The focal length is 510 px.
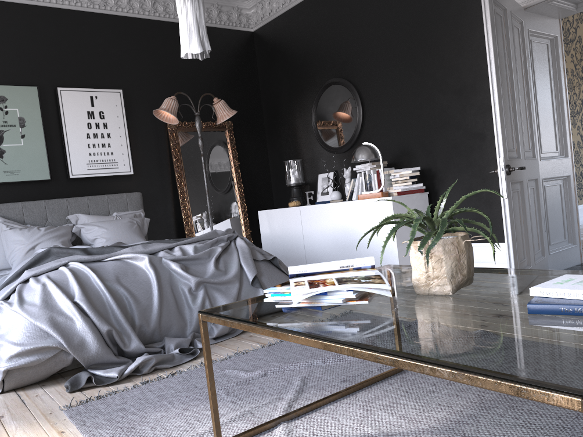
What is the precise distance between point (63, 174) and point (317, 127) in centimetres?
316

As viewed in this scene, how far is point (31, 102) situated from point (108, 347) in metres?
3.68

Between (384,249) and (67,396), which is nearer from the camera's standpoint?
(384,249)

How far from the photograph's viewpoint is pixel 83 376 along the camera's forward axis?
119 inches

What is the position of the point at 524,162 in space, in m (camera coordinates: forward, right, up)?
(4.13, 1.87, 0.45)

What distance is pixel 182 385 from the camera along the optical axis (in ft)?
9.29

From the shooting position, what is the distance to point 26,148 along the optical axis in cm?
574

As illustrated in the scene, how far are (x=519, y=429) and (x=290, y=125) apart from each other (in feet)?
19.1

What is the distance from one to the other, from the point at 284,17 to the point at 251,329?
6.23 metres

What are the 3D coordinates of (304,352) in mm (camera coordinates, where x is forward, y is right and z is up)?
(3183, 81, -834)

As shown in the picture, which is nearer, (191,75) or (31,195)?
(31,195)

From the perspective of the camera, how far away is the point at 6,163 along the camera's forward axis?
18.4ft

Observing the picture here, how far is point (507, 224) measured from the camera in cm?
372

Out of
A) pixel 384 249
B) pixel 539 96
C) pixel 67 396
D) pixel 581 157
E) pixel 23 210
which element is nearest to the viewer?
pixel 384 249

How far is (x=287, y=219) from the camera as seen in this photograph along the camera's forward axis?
644 cm

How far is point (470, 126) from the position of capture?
5014mm

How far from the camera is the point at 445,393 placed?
230 centimetres

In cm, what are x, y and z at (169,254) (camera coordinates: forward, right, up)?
(407, -96, -29)

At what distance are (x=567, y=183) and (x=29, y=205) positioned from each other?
5.55 m

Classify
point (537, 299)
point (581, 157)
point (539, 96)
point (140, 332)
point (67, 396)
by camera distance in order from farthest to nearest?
point (581, 157) → point (539, 96) → point (140, 332) → point (67, 396) → point (537, 299)

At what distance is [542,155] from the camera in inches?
185

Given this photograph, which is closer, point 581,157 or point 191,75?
point 191,75

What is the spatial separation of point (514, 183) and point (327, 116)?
311cm
